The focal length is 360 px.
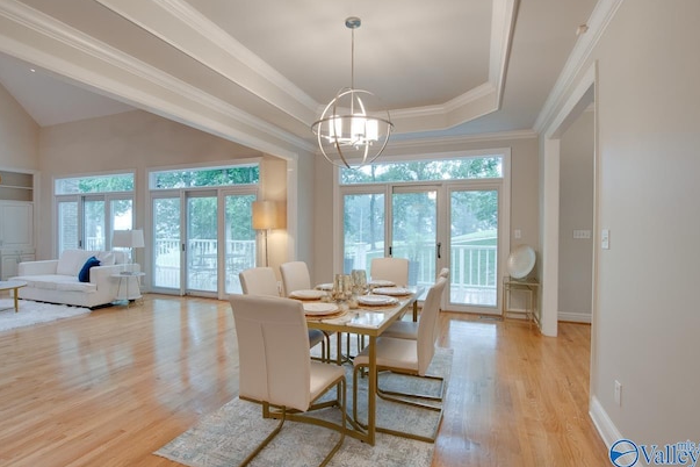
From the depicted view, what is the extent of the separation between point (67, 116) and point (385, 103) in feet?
22.5

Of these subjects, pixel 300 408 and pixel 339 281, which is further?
pixel 339 281

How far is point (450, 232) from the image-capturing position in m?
5.31

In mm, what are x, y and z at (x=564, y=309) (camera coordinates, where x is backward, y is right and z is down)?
(-4860, 2924, 1034)

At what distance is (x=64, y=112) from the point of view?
7271mm

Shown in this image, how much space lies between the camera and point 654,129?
1.62m

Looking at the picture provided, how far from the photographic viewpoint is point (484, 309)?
520 centimetres

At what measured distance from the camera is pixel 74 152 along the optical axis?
24.1ft

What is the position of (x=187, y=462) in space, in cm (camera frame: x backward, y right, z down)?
(-195, -88, 124)

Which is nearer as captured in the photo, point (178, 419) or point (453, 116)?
point (178, 419)

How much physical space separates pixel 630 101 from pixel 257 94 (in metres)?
3.06

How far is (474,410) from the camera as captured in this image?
2524 mm

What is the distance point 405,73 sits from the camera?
3.76 metres

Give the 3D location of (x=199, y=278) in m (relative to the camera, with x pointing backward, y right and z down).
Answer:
(-6.51, -2.75, 0.81)

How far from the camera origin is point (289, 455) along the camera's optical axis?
2009mm

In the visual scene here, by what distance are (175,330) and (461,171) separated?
4440mm

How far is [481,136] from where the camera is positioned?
5037 mm

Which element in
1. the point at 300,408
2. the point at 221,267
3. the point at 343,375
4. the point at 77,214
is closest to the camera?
the point at 300,408

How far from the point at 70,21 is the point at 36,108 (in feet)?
23.2

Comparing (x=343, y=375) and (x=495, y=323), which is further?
(x=495, y=323)

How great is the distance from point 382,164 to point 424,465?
4380 millimetres

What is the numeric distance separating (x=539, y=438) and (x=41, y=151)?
33.3 feet

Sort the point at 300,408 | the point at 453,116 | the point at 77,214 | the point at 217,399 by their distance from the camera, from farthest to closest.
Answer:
the point at 77,214 → the point at 453,116 → the point at 217,399 → the point at 300,408
